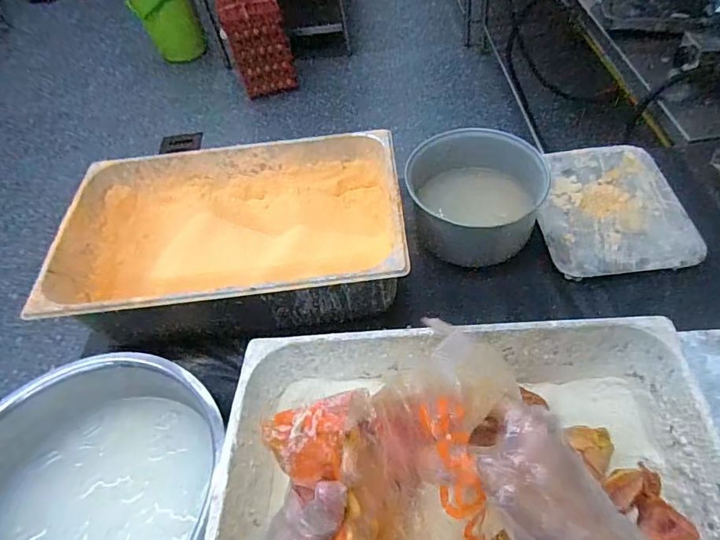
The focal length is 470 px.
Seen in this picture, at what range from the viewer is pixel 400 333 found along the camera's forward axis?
57.8 cm

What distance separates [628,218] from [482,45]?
1901 millimetres

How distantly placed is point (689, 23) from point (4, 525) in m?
1.595

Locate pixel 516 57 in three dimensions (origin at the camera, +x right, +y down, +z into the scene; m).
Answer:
(0.625, -0.849, 1.833)

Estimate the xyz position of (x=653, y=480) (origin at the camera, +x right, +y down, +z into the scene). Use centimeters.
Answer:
(34.9, 25.1, 53.0)

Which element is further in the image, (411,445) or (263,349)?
(263,349)

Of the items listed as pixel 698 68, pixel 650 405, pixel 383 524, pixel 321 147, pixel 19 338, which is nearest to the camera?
pixel 383 524

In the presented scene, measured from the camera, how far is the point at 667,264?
707mm

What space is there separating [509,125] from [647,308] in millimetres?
1733

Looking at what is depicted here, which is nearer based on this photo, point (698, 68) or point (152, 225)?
point (152, 225)

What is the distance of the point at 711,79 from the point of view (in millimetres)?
947

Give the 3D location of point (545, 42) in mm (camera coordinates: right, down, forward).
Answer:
(710, -872, 1748)

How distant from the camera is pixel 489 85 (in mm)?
2323

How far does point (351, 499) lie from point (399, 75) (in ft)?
8.011

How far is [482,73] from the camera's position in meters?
2.360

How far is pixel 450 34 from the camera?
2.377m

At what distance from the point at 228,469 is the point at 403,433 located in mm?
272

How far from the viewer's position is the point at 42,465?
2.080 feet

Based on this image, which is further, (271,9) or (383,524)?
(271,9)

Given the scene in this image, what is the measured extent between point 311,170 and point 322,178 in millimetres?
24

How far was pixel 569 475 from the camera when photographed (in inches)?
11.79

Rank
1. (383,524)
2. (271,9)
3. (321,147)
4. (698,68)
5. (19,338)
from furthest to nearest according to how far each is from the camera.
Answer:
(271,9)
(19,338)
(698,68)
(321,147)
(383,524)

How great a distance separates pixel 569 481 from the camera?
0.296 m
